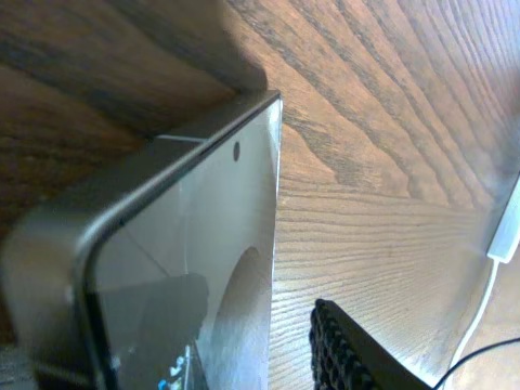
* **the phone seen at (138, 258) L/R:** left
